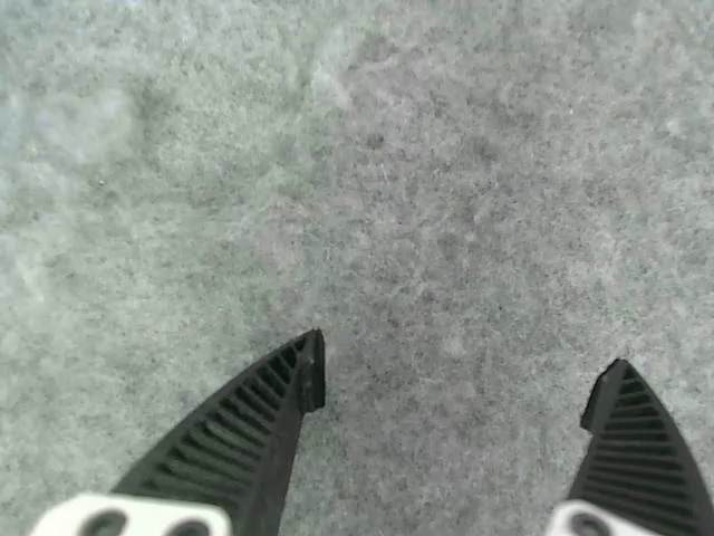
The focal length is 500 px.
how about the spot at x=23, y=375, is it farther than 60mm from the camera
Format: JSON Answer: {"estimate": true}
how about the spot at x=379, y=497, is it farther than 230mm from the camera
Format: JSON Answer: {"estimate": false}
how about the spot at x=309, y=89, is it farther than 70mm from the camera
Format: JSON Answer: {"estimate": true}
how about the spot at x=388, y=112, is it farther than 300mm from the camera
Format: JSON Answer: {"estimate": false}
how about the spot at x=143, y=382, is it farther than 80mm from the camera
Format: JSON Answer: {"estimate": true}
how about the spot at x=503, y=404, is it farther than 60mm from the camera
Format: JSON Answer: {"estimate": true}
